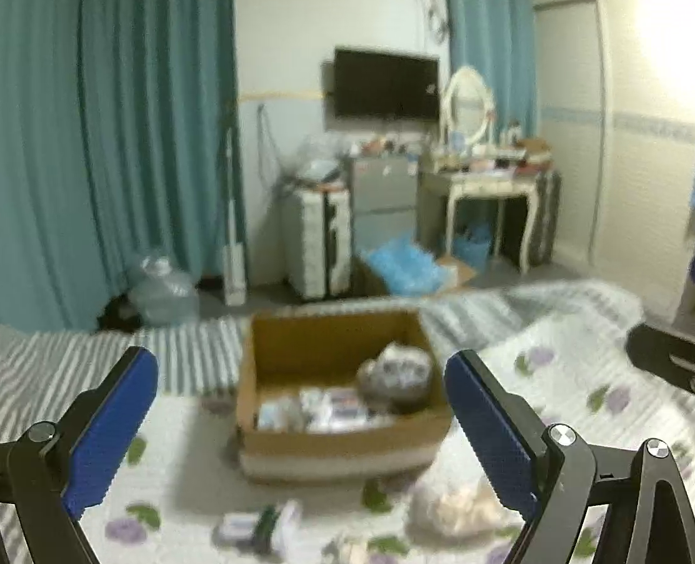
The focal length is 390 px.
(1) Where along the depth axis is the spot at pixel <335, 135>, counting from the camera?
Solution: 207 centimetres
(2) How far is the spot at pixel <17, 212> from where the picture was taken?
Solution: 95 centimetres
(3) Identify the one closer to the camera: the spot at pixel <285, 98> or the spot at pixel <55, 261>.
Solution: the spot at pixel <55, 261>
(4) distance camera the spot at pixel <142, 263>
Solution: 145 centimetres
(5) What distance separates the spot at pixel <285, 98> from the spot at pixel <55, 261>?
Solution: 144 centimetres
